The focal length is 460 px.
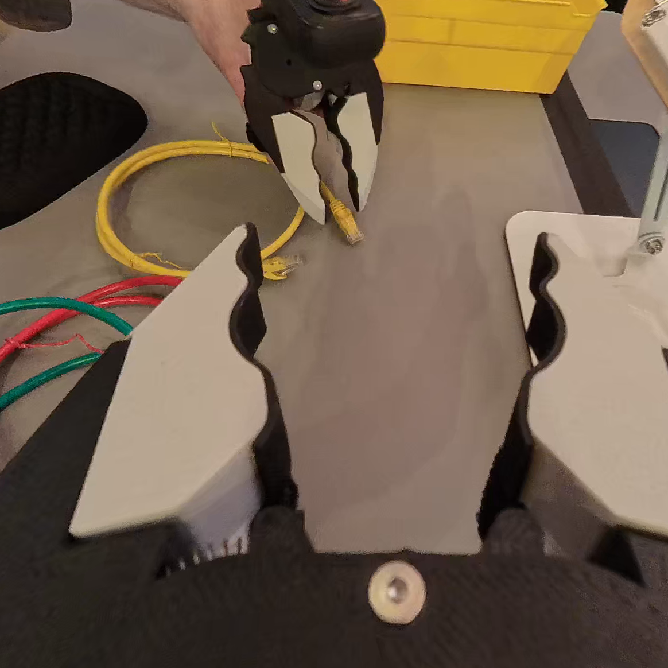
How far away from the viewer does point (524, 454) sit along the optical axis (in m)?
0.071

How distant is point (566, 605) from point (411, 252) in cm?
32.5

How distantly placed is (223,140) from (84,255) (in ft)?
0.512

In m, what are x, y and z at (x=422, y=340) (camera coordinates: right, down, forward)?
(0.064, 0.002, 0.321)

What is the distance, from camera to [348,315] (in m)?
0.331

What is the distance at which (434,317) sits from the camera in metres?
0.329

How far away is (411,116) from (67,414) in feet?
1.474

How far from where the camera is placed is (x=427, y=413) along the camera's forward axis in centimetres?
29.7

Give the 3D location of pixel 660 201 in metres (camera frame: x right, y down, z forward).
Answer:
(0.240, -0.097, 0.298)

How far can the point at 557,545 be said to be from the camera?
0.071m

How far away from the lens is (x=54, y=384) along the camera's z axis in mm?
312

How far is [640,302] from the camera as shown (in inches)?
12.55

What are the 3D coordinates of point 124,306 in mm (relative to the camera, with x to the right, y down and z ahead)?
(-138, -23, 338)

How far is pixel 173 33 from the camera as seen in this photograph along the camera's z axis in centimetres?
50.9

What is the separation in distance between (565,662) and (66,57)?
61.4 cm

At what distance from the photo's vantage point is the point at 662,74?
0.213 meters
